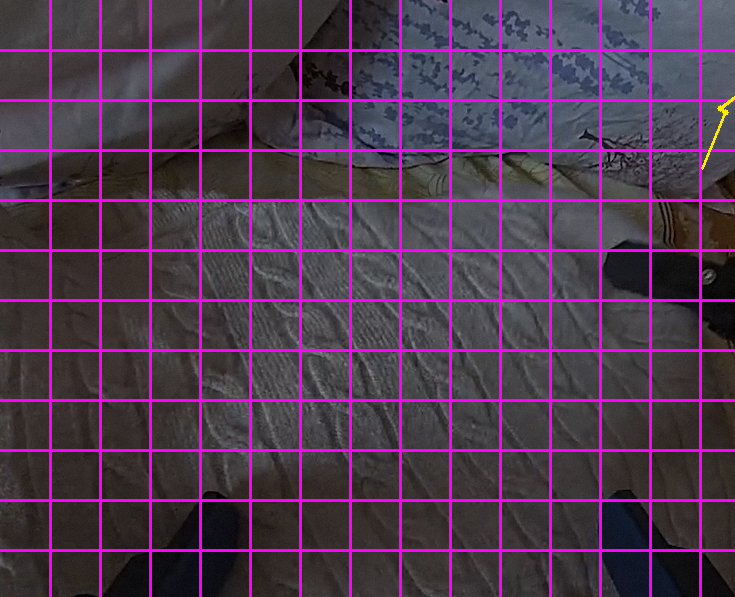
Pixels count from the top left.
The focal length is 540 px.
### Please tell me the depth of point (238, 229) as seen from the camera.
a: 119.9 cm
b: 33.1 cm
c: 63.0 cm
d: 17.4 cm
d

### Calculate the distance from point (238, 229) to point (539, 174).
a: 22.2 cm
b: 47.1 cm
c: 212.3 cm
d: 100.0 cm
a

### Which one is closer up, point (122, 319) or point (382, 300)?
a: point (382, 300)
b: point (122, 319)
b

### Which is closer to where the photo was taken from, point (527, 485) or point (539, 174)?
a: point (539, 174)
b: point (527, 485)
b

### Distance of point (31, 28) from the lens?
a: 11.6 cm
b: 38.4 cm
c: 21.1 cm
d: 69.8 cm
a

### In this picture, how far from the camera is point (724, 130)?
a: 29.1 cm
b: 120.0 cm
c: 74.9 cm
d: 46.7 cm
a

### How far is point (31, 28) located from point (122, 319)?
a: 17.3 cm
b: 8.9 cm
b

